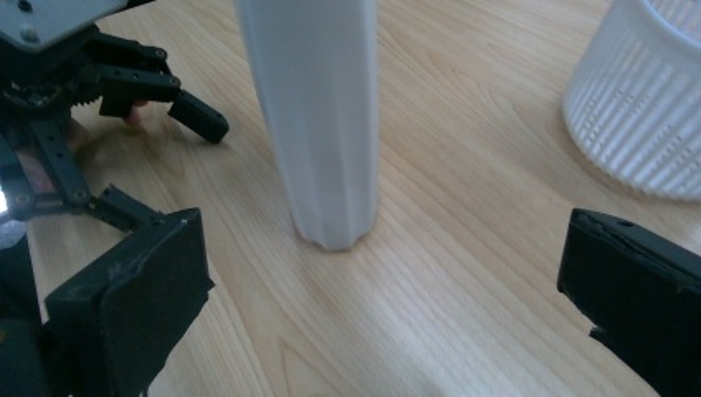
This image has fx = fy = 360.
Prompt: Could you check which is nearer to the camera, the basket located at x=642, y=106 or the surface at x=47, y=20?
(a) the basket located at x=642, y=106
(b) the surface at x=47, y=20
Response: b

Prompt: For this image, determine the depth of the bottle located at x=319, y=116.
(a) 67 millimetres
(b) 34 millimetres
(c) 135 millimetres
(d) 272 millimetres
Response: c

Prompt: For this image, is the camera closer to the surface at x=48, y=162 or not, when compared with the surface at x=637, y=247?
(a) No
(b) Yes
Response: a

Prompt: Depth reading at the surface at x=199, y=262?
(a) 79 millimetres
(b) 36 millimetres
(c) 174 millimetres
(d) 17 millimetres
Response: a

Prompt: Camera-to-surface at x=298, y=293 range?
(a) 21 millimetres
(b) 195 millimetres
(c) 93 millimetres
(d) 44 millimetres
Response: b

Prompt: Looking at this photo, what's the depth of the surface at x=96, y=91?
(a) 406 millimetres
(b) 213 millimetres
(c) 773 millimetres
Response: b

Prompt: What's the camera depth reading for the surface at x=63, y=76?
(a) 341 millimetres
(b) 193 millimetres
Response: b

